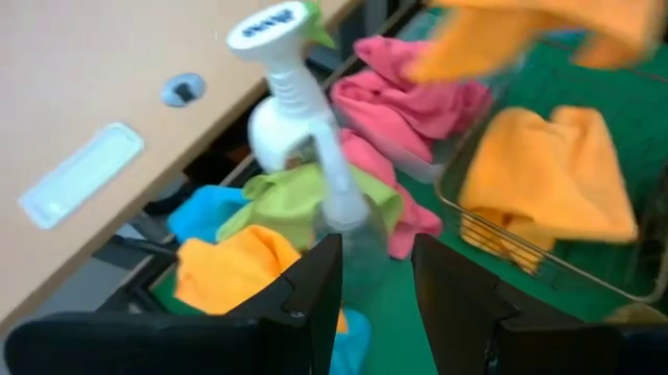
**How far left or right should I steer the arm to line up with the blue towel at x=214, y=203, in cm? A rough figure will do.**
17 centimeters to the left

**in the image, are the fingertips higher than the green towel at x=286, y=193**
no

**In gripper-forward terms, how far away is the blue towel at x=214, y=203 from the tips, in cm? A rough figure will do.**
32 centimeters

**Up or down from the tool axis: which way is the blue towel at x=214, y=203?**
down

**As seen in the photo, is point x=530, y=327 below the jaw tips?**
yes

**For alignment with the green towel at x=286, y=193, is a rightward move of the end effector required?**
no

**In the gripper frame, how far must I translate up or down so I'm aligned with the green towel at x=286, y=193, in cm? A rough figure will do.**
8 centimeters down

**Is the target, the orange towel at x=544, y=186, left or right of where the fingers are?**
right

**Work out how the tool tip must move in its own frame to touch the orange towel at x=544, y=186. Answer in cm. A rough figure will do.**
22 centimeters to the right, 7 centimeters down, 25 centimeters forward

